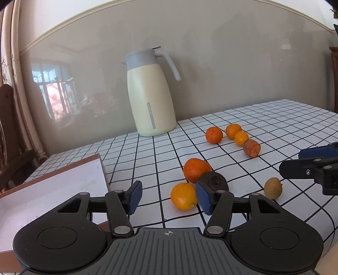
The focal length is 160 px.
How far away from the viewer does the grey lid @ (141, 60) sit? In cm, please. approximately 40.1 cm
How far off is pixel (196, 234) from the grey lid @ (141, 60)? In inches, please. approximately 17.9 in
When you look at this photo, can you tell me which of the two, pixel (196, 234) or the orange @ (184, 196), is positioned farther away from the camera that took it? the orange @ (184, 196)
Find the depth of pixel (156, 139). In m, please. approximately 0.448 m
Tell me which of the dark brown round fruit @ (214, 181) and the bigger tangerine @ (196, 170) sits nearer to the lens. the dark brown round fruit
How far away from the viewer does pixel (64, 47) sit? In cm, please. approximately 44.3 cm
